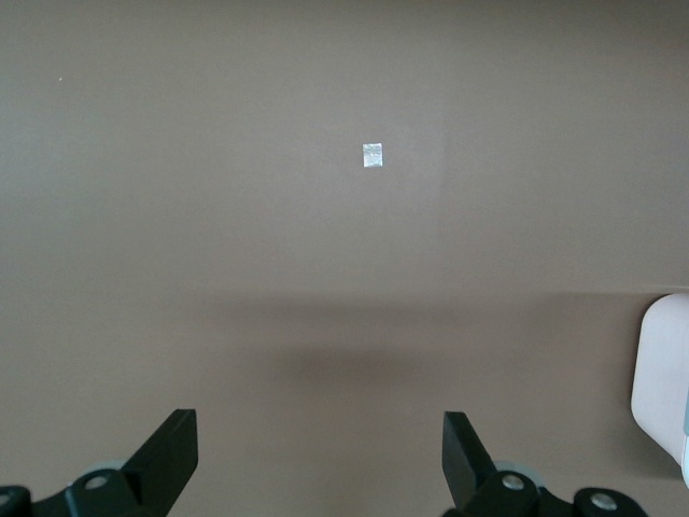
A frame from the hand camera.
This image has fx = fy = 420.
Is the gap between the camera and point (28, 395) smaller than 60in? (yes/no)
yes
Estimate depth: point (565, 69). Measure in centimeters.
51cm
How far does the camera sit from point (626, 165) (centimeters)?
52cm
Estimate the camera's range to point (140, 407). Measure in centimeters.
58cm
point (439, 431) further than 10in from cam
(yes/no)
yes
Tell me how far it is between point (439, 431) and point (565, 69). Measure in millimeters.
493mm
